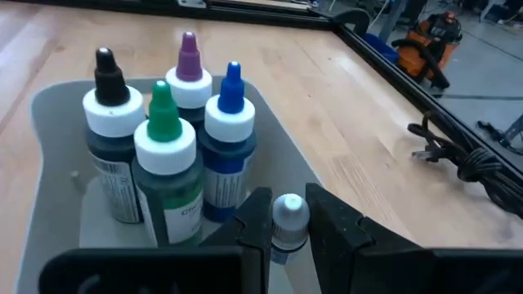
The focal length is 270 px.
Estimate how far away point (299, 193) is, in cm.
15.6
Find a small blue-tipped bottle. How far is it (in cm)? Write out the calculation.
Location: (225, 134)
Edges: (200, 142), (255, 140)
Size in the image = sqrt((255 - 200)^2 + (142 - 140)^2) = 55 px
Actual size ≈ 3.1 cm
Distance = focal length * actual size / size in the image = 270 * 3.1 / 55 = 15.2 cm
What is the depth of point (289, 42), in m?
0.494
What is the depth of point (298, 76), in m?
0.400
